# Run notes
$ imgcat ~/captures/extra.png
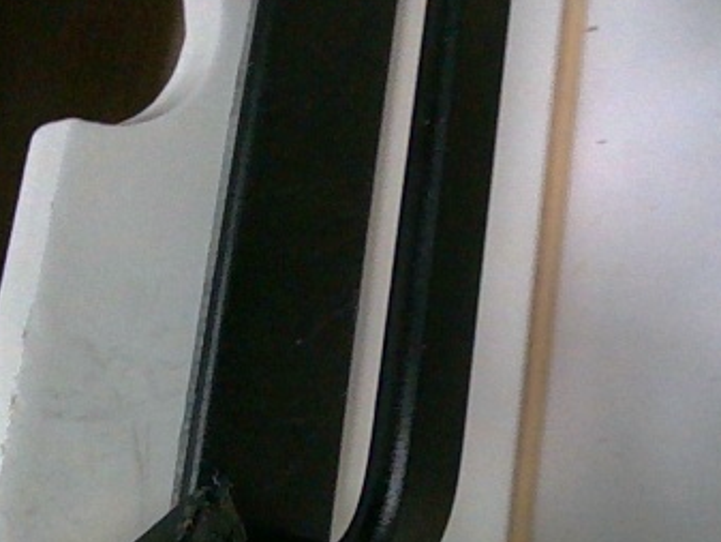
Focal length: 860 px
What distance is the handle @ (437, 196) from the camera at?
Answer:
The range from the camera to the handle @ (437, 196) is 11.7 cm.
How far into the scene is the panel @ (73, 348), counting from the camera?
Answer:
The depth of the panel @ (73, 348) is 11.8 cm.
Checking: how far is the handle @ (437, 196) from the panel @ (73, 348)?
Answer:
The real-world distance between the handle @ (437, 196) and the panel @ (73, 348) is approximately 5.2 cm.
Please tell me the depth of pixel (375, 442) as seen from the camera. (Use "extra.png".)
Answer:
The depth of pixel (375, 442) is 11.2 cm.
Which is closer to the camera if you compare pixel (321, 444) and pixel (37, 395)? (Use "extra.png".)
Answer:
Looking at pixel (321, 444) and pixel (37, 395), the camera sits closer to pixel (37, 395).
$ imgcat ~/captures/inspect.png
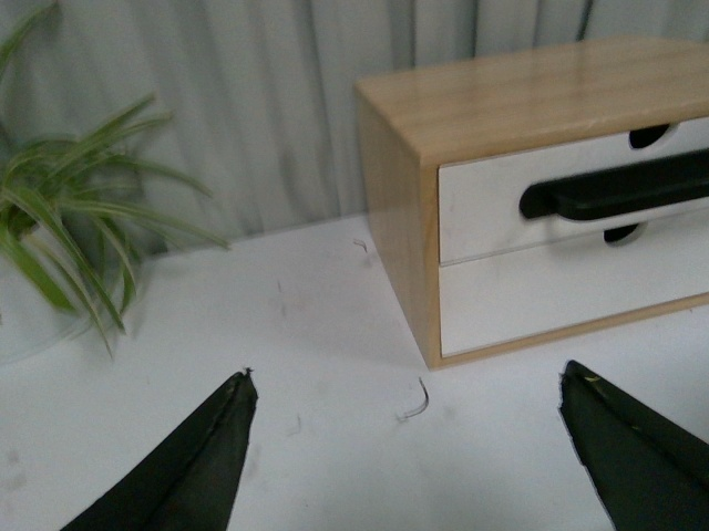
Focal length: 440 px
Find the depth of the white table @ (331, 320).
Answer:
The distance from the camera to the white table @ (331, 320) comes out to 48.8 cm.
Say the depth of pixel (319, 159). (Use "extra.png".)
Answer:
The estimated depth of pixel (319, 159) from the camera is 13.9 cm.
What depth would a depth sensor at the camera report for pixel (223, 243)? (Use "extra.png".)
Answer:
The camera is separated from pixel (223, 243) by 12.9 cm.
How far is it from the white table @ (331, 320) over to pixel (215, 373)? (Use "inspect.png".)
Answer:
The direct distance between the white table @ (331, 320) and pixel (215, 373) works out to 13.2 cm.
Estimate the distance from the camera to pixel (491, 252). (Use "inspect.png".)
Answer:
Pixel (491, 252) is at a depth of 34.2 cm.
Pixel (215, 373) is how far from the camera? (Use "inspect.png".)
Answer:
Along the camera's viewing axis, pixel (215, 373) is 44.1 cm out.
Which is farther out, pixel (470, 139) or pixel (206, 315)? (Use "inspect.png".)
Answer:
Seen from the camera, of pixel (470, 139) and pixel (206, 315) the further one is pixel (206, 315).
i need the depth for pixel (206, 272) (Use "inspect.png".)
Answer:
The z-distance from the camera to pixel (206, 272) is 60.1 cm.
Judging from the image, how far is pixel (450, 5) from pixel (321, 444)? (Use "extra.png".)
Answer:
Measured point to point, pixel (450, 5) and pixel (321, 444) are 7.0 cm apart.
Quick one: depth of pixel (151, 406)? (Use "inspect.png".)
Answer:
The camera is separated from pixel (151, 406) by 41.4 cm.
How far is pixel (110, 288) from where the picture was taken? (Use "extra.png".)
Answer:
Pixel (110, 288) has a depth from the camera of 12.1 cm.
